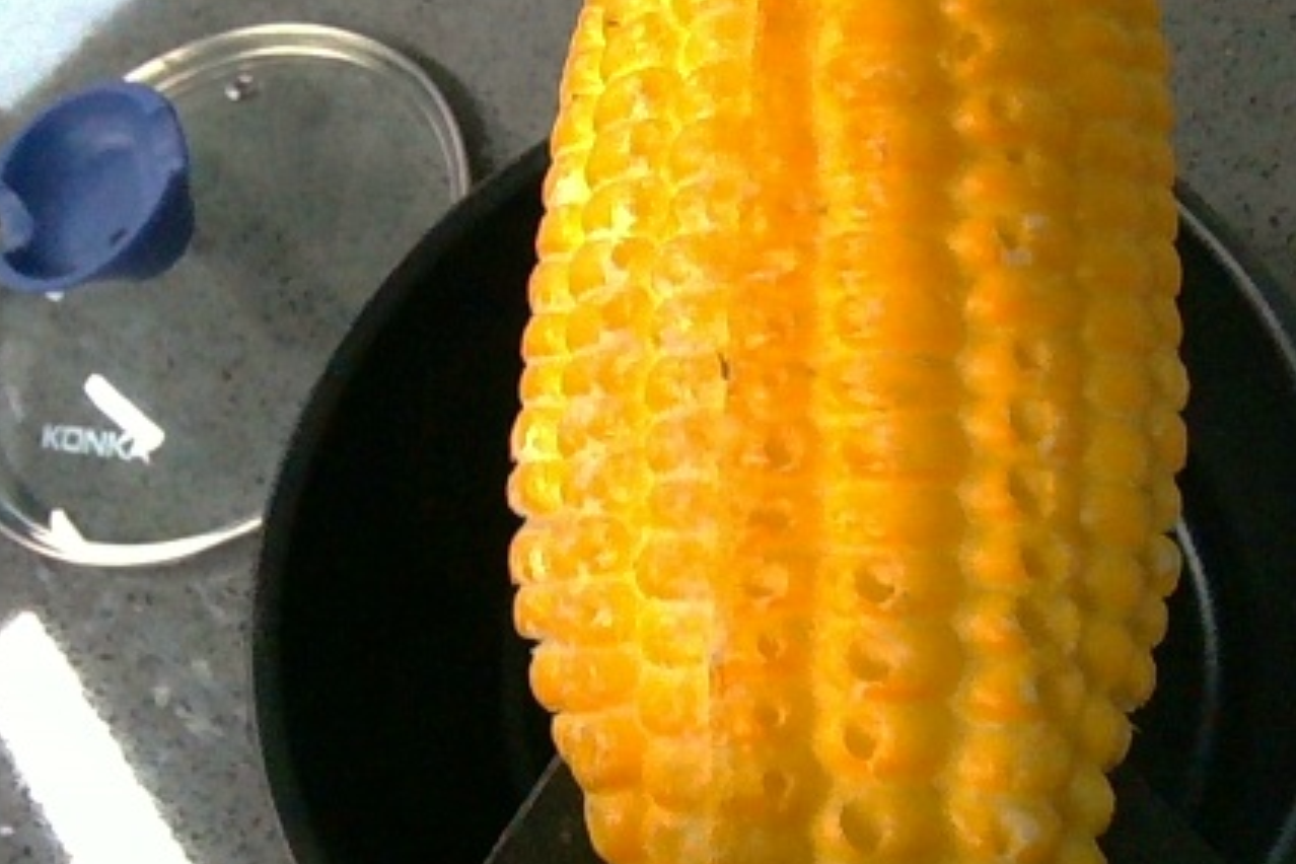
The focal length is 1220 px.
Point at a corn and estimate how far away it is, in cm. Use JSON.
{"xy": [847, 442], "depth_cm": 7.1}
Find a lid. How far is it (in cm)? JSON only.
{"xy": [177, 320], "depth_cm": 33.6}
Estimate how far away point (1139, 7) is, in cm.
8.5
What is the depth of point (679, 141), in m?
0.078
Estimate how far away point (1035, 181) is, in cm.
7.6
